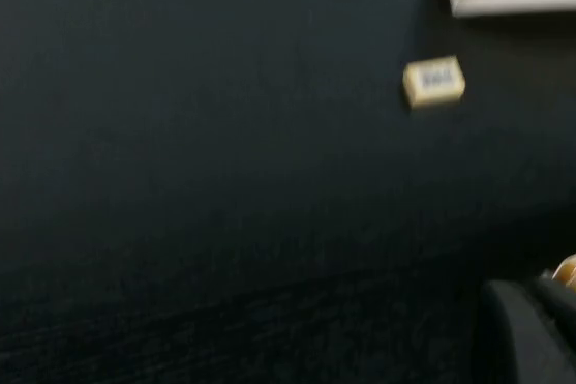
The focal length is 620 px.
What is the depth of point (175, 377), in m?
0.336
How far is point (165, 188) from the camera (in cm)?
37.6
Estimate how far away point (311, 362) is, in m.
0.343
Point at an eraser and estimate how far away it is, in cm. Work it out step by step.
Position in the image: (432, 82)
Edges: (405, 86), (463, 77)
Size in pixels = sqrt((463 - 405)^2 + (86 - 77)^2) = 59 px
Physical size ≈ 3.9 cm
Depth = focal length * physical size / size in pixels = 620 * 3.9 / 59 = 41.0 cm
